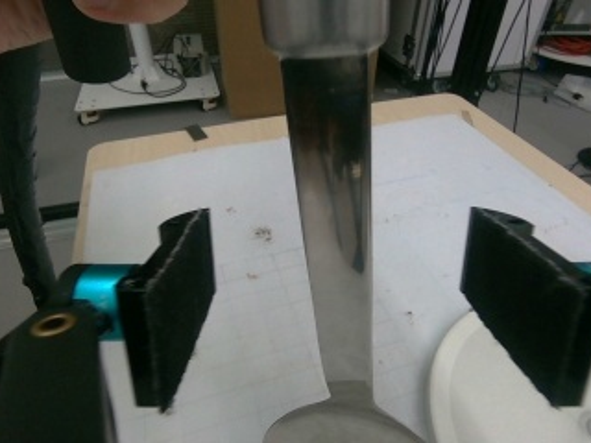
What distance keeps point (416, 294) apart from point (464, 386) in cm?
8.9

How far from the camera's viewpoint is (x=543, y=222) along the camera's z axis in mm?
408

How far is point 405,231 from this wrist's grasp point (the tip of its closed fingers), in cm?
30.4

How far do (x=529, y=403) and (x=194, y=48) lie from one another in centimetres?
233.9

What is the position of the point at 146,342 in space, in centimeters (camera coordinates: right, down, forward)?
(-2.7, 2.2, 7.2)

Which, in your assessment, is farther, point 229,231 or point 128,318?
point 229,231

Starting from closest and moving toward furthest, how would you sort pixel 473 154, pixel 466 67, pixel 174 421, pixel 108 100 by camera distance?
1. pixel 174 421
2. pixel 473 154
3. pixel 466 67
4. pixel 108 100

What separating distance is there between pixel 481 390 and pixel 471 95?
4.348 feet

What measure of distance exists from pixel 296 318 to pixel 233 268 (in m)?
0.08

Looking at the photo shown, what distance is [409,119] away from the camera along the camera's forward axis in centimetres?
60.6

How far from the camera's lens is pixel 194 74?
2190 millimetres

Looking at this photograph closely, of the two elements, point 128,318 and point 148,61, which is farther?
point 148,61

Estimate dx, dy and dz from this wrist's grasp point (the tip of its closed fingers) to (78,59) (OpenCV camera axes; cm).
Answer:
(-8.6, -6.3, 2.8)

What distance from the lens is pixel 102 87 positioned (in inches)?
82.69

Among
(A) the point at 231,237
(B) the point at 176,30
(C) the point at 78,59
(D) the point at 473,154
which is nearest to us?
(C) the point at 78,59

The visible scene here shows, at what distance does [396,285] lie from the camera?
34.7 centimetres

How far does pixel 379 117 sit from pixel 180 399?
482 mm

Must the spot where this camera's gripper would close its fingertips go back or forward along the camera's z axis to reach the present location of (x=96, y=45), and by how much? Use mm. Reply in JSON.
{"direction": "forward", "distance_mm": 26}

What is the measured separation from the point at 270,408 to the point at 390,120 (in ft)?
1.51

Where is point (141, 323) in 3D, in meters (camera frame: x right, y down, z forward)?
(-0.027, 0.018, 0.071)

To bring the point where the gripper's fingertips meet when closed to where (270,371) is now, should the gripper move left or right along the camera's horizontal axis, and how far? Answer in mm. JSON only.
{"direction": "left", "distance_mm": 27}

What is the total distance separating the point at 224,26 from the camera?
1.74m

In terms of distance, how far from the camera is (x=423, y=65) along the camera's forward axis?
50.02 inches

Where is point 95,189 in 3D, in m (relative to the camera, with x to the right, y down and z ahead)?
(-0.228, -0.037, 0.456)

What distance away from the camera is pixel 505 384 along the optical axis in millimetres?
266

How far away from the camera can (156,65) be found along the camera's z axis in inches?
84.98

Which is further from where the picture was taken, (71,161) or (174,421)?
(71,161)
